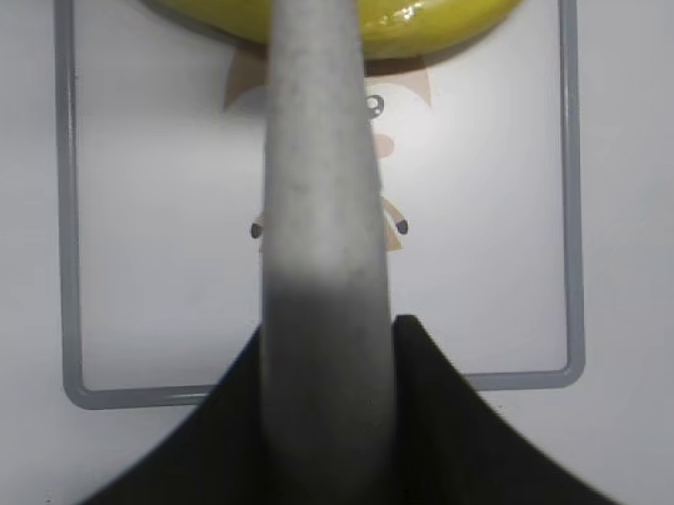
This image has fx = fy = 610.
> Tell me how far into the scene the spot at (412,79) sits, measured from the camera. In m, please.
It's about 0.27 m away.
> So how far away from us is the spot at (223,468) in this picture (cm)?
About 7 cm.
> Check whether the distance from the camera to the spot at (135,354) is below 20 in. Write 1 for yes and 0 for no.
1
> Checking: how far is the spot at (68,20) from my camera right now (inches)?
About 10 in from the camera.
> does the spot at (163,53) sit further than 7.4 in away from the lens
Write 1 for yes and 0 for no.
1
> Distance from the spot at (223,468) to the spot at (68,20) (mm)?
Roughly 250 mm.
